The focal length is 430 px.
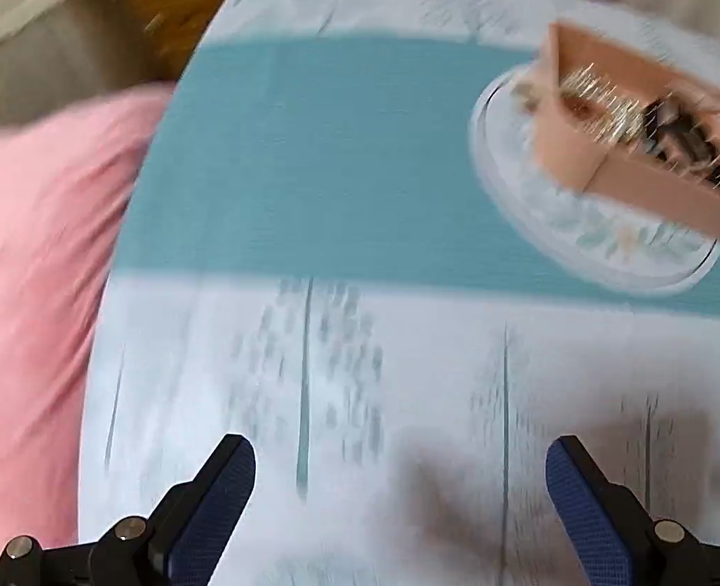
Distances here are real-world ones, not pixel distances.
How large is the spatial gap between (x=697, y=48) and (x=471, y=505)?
0.53 meters

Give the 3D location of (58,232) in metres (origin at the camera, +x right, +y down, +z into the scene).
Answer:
(-0.362, -0.079, 0.423)

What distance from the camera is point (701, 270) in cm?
22.1

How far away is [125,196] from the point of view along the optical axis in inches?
17.66

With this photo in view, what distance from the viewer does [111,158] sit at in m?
0.45

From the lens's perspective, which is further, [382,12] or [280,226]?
[382,12]

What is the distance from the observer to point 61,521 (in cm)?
31.6

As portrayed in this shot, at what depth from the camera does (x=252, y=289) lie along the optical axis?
235 mm

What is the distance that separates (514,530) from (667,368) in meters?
0.13

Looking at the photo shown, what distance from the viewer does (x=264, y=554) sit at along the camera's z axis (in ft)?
0.60

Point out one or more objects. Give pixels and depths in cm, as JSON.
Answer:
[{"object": "round white floral plate", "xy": [594, 244], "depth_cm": 23.2}, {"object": "table", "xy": [329, 145], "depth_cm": 26.9}, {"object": "salmon-pink box", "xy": [671, 181], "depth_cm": 19.7}]

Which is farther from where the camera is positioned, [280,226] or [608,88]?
[608,88]

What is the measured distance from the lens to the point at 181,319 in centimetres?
23.1

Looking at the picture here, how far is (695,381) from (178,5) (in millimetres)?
1245

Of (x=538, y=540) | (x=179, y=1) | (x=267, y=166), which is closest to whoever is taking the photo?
(x=538, y=540)

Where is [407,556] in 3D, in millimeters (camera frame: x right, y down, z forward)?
(21, 125, 178)

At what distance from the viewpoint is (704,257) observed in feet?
0.74

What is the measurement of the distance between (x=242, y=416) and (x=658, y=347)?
9.26 inches
